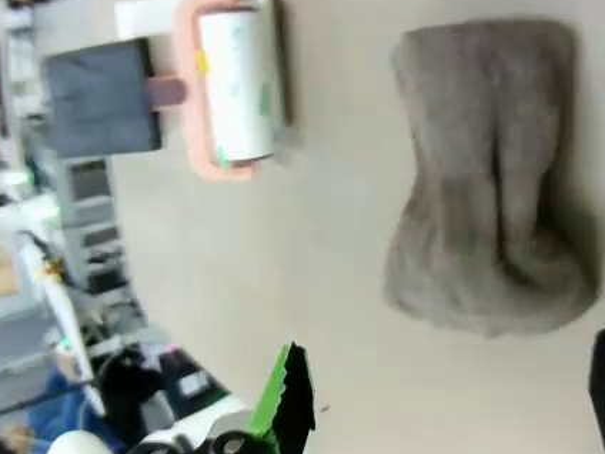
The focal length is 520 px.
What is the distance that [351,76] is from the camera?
317mm

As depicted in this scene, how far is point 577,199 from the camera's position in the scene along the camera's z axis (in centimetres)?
22.1

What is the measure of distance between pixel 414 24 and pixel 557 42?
86 mm

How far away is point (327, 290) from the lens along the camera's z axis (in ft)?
1.310

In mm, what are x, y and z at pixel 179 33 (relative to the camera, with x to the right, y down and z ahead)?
(-84, -127, 325)

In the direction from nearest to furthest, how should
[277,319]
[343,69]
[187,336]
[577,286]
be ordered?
1. [577,286]
2. [343,69]
3. [277,319]
4. [187,336]

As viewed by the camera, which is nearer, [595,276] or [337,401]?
[595,276]

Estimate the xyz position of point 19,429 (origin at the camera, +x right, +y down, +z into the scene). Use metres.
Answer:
(-1.454, 1.034, 2.252)

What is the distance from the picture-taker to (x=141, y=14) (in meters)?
0.342

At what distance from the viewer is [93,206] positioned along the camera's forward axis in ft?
6.589

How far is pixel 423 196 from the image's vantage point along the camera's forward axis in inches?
9.73

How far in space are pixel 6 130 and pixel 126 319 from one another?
1.000 metres

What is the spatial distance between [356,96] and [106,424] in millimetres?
2418

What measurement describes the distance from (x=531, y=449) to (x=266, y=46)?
31.3 cm

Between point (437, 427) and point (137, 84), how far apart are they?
313 mm

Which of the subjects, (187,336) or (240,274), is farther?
(187,336)

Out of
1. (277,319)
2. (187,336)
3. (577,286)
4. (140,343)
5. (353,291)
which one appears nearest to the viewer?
(577,286)

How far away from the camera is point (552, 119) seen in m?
0.203

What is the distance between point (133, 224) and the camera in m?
0.739

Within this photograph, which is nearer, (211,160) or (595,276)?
(595,276)

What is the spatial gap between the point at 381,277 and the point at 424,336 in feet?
0.159

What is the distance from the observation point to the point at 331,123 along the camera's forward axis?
0.343m

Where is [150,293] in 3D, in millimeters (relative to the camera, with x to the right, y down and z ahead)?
(-230, 101, 763)
